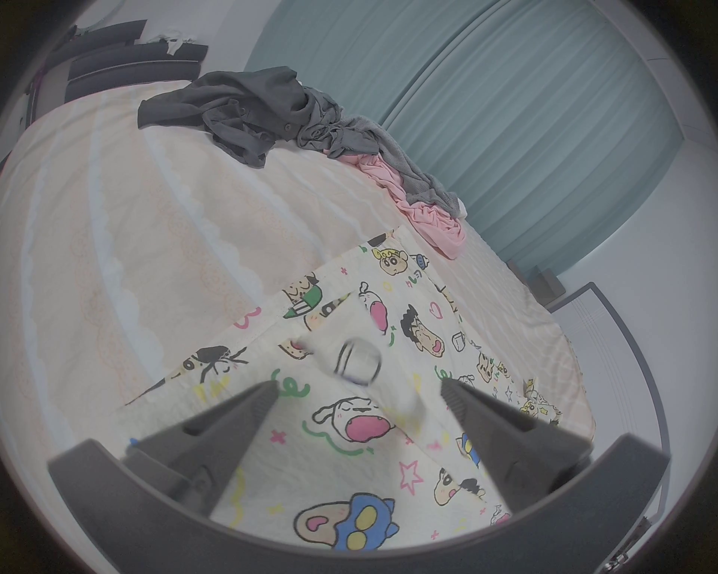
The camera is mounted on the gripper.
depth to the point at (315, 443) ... 8.1 centimetres
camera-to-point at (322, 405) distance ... 9.9 centimetres
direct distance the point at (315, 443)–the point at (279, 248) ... 14.3 centimetres
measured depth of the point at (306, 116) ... 23.8 centimetres
